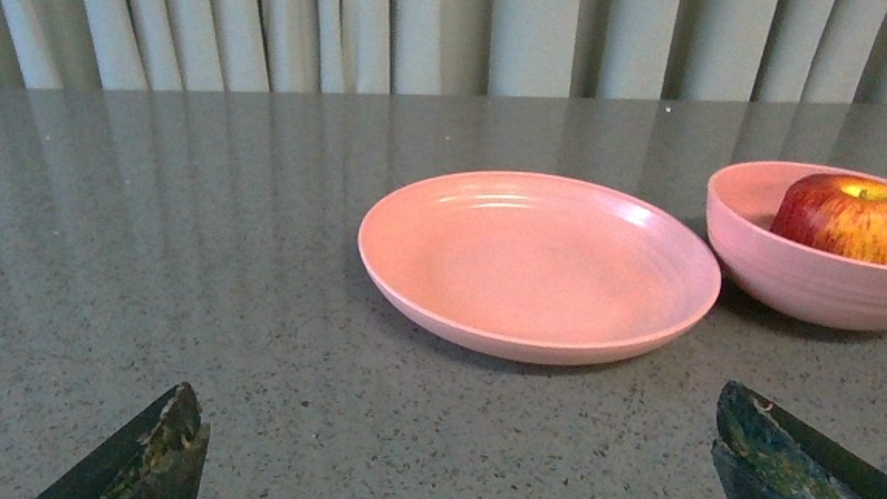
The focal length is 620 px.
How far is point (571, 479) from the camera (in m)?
0.23
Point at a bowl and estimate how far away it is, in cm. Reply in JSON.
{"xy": [819, 287], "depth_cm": 28.4}
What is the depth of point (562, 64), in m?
0.71
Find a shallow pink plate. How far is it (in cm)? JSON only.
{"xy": [523, 267], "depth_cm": 36.5}
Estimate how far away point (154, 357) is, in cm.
29.4
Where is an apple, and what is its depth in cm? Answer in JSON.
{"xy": [833, 213], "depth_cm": 31.0}
